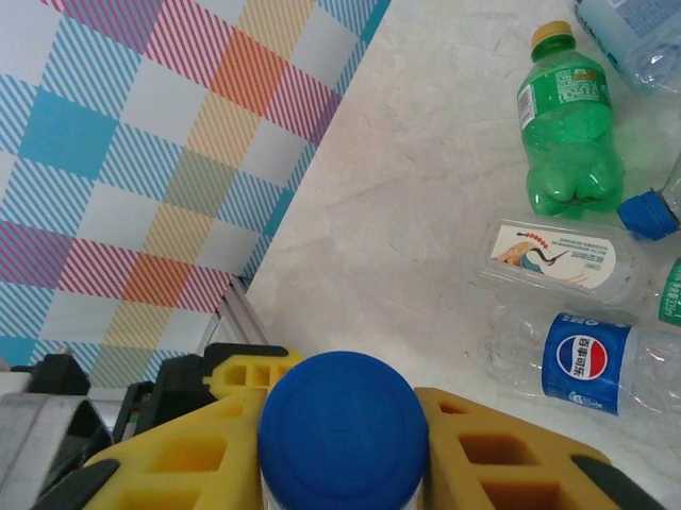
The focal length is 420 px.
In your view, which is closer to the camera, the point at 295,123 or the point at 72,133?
the point at 72,133

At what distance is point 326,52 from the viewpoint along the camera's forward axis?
624mm

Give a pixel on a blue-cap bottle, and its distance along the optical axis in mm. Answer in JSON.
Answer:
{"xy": [343, 425], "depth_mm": 69}

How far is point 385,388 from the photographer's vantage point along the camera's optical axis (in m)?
0.07

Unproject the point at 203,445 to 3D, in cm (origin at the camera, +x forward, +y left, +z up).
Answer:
(7.0, 2.2, -3.2)

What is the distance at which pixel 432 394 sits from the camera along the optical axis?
3.36 inches

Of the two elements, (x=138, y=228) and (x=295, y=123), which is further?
(x=295, y=123)

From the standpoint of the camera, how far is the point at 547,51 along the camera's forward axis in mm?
328

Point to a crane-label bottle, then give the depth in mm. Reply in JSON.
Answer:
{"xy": [553, 260], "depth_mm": 269}

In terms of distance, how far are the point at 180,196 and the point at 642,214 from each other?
0.56 metres

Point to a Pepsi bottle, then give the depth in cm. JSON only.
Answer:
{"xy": [585, 361], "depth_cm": 24.4}

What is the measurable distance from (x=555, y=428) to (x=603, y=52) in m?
0.27

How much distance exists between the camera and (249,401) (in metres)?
0.08

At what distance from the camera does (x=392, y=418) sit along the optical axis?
0.07 m

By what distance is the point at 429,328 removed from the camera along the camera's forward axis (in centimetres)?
40.1

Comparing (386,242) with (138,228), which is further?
(138,228)

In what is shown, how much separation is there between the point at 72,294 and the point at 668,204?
0.69m

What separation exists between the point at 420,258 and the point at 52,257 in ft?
1.62

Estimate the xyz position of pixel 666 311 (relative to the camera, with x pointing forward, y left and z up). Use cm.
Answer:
(23.4, -18.7, -3.1)

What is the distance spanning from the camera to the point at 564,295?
269mm

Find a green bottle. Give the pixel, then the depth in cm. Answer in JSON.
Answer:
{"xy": [569, 138], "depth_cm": 28.7}
